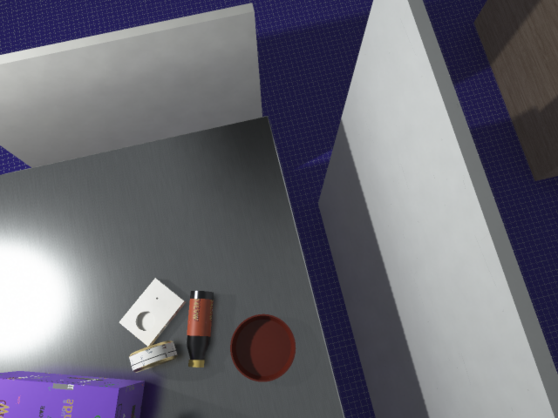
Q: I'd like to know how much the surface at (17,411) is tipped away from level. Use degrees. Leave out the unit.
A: 0
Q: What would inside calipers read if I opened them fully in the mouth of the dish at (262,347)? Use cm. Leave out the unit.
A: 12.0
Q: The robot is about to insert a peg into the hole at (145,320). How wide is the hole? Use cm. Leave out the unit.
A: 3.8
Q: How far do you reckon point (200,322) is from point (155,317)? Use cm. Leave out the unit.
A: 9.6
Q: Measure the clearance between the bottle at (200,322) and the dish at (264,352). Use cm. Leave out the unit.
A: 4.1
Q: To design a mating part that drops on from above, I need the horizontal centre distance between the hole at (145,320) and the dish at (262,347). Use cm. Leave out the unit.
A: 23.8
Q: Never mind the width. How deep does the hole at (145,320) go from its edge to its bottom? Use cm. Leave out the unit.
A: 1.0
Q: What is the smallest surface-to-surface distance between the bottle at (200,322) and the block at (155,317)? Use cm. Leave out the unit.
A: 1.2
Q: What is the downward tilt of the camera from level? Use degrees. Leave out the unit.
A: 75
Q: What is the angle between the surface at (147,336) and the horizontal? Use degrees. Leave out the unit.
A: 1
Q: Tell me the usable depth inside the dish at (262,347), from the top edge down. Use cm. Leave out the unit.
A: 2.6
